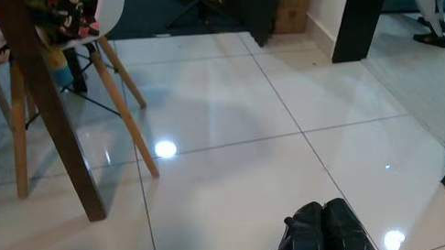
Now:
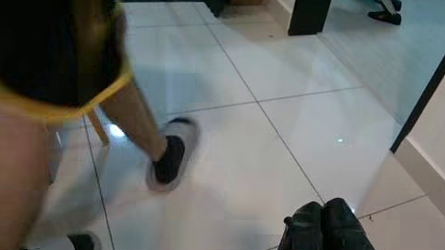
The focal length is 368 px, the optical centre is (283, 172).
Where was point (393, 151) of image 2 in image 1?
[444, 184]
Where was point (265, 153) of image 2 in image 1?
[310, 186]
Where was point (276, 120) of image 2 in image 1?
[321, 151]
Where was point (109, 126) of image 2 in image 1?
[159, 160]
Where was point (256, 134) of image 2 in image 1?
[301, 166]
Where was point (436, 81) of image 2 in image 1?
out of view
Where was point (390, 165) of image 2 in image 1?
[442, 199]
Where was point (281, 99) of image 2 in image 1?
[326, 129]
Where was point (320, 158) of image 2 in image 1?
[366, 192]
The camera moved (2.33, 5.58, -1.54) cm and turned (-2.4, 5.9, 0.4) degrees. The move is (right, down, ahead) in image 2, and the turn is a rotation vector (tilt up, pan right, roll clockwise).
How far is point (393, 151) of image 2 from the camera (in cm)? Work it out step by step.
Match in image 1: (444, 184)
Lens distortion: small
Without the rotation = (444, 184) rotated by (2.4, -5.9, -0.4) degrees = (401, 167)
Shift in y = 167 - 151 = 16 px
Pixels from centre = 167 - 172 = -5 px
Depth = (focal length * move down - pixels from centre * move ahead) / shift = (368 * 5.58 - (-5) * (-1.54)) / 16 = (2053.44 - 7.7) / 16 = 2045.74 / 16 = 127.9 cm
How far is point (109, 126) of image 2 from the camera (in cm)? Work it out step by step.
Match in image 1: (159, 160)
Lens distortion: small
Without the rotation = (159, 160) rotated by (2.4, -5.9, -0.4) degrees = (115, 145)
Shift in y = 145 - 126 = 19 px
Pixels from centre = 145 - 172 = -27 px
Depth = (focal length * move down - pixels from centre * move ahead) / shift = (368 * 5.58 - (-27) * (-1.54)) / 19 = (2053.44 - 41.58) / 19 = 2011.86 / 19 = 105.9 cm
